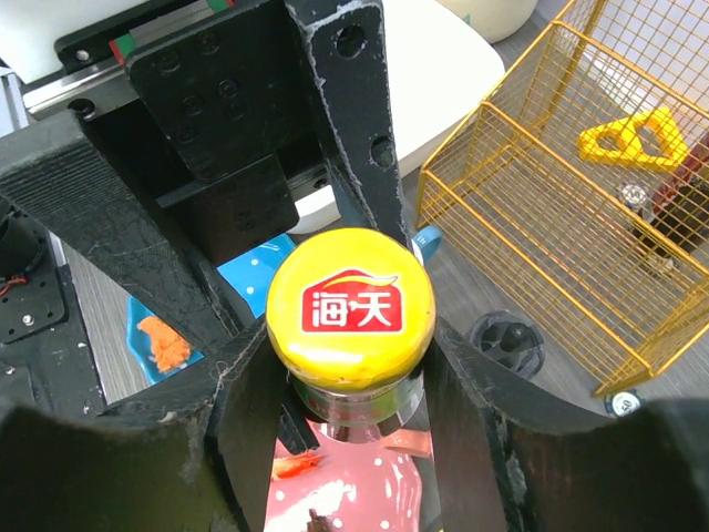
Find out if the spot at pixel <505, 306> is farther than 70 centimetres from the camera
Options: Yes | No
No
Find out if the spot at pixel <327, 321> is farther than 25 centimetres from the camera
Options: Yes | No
No
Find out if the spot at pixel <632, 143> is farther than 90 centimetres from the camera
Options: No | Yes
No
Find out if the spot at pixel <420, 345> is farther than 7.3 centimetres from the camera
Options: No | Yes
Yes
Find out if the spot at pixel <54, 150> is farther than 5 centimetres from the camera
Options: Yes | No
Yes
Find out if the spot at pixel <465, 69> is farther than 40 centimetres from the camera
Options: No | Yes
Yes
